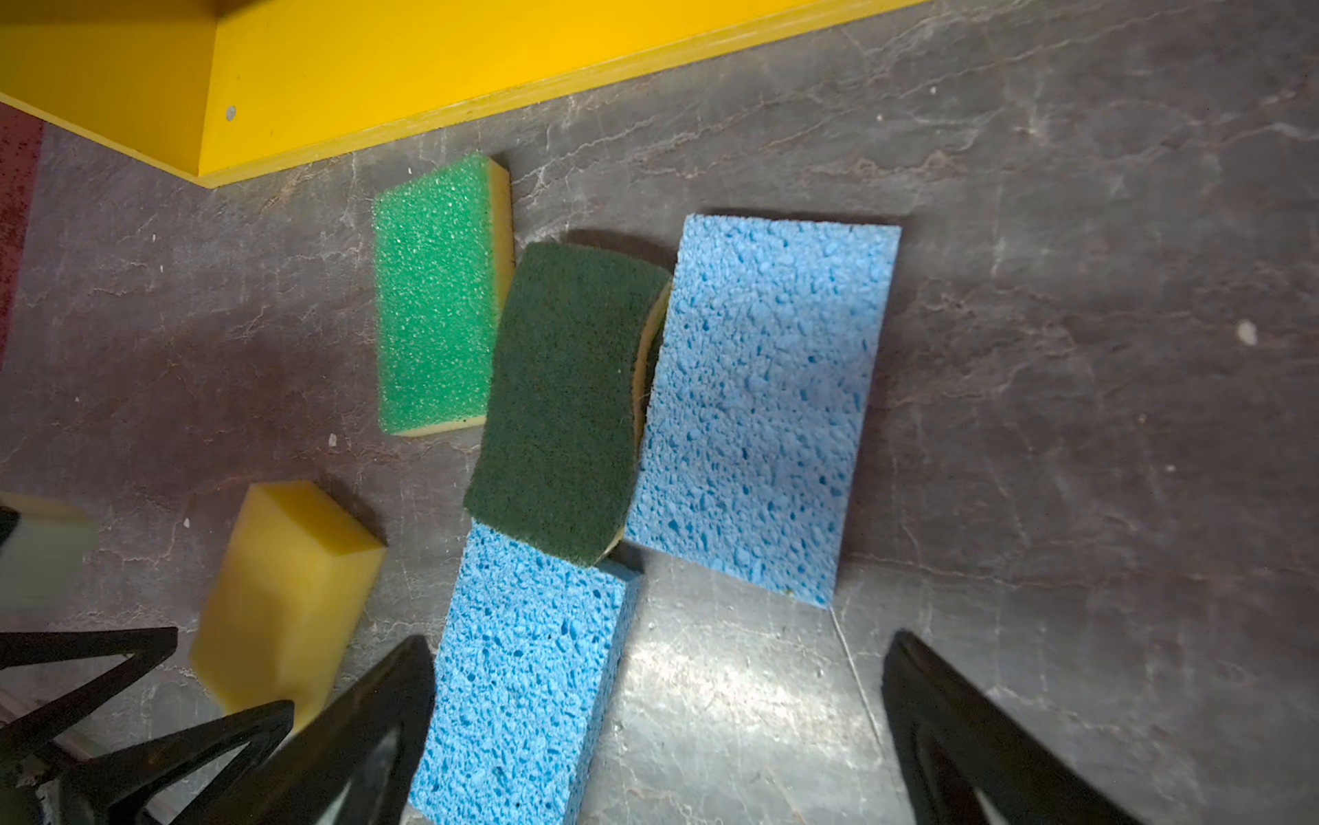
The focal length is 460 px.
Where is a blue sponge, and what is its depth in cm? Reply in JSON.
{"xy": [780, 287], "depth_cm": 16.3}
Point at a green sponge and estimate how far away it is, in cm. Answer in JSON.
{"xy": [588, 299], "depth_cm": 17.9}
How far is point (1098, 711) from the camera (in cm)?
13.3
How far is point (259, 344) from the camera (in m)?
0.29
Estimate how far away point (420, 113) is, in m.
0.24
